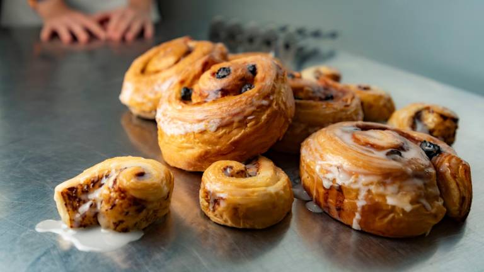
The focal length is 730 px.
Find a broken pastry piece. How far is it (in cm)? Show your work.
Position in the image: (116, 195)
Edges: (57, 205), (172, 185)
Apparent size = √((172 − 57)² + (205 − 185)²) = 117 px
Actual size ≈ 7.8 cm
Depth = focal length × actual size / apparent size = 730 × 7.8 / 117 = 48.7 cm
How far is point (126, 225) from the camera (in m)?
0.490
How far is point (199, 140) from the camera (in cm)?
55.2
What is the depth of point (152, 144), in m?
0.642
